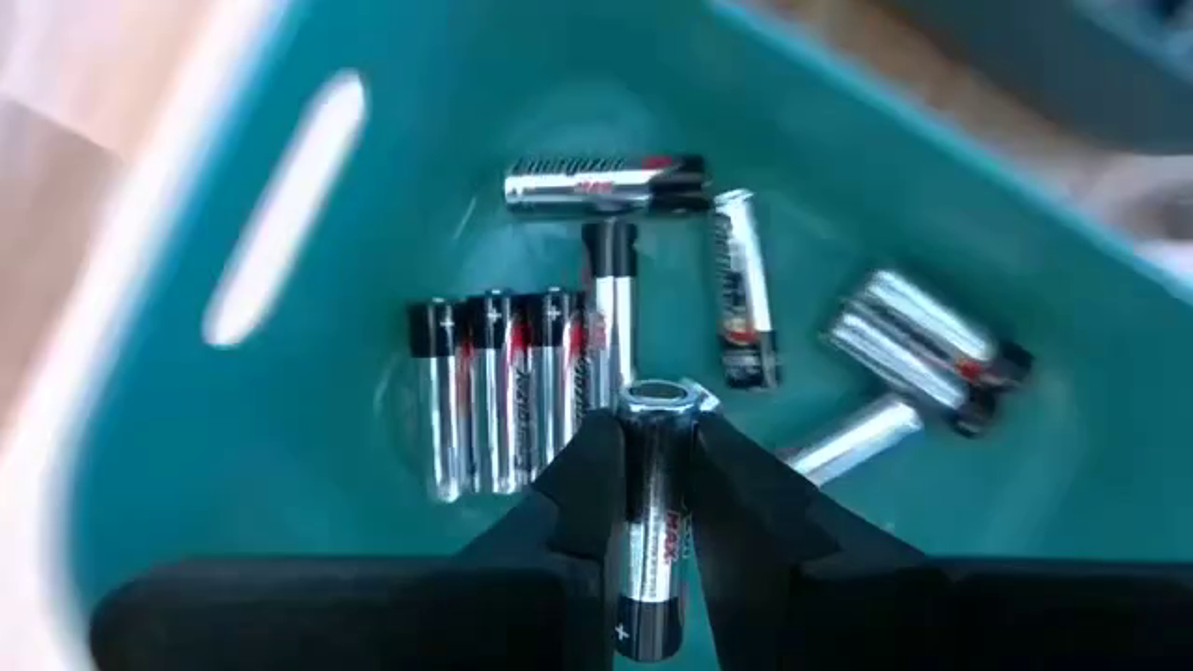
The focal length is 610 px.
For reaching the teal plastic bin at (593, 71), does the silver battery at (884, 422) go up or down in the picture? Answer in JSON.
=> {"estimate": "up"}
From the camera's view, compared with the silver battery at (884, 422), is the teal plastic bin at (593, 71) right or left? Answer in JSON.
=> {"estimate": "left"}
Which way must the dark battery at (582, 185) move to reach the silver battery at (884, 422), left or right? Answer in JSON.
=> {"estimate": "right"}
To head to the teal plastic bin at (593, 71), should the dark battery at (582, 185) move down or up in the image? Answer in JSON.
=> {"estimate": "up"}
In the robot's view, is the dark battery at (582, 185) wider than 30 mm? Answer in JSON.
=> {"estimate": false}
